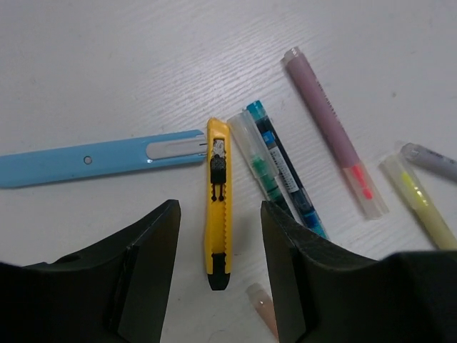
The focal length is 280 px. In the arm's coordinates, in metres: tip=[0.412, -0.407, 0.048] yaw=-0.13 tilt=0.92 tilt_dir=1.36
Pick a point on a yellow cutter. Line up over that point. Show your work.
Yellow cutter: pixel (218, 234)
Spot straight below the gripper: (217, 203)
Offset right in the picture ≈ 0.000 m
Offset up in the picture ≈ -0.018 m
Picture right, in the arm's axes = (cos(yaw), sin(yaw)) = (cos(-0.13), sin(-0.13)) = (0.992, -0.130)
Picture up, in the arm's axes = (-sin(yaw), cos(yaw)) = (0.130, 0.992)
Move = offset right × picture right + offset up × picture up = 0.000 × (0.992, -0.130) + (-0.018) × (0.130, 0.992) = (-0.002, -0.018) m
New position = tip + move = (0.412, -0.407) + (-0.002, -0.018) = (0.410, -0.425) m
Distance to move = √((-0.002)² + (-0.018)²) = 0.018 m
Lined up before moving (within 0.02 m)? 0.018 < 0.02, so yes
